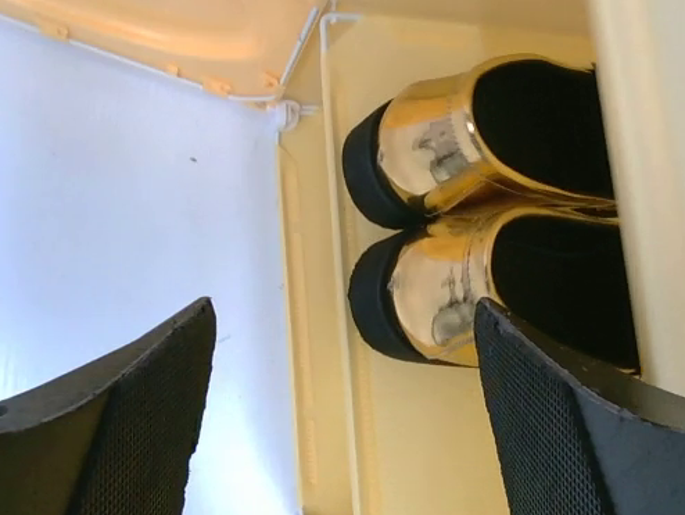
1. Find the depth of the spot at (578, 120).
About 0.257 m
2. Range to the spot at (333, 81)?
About 0.305 m
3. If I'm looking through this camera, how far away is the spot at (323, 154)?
About 0.462 m
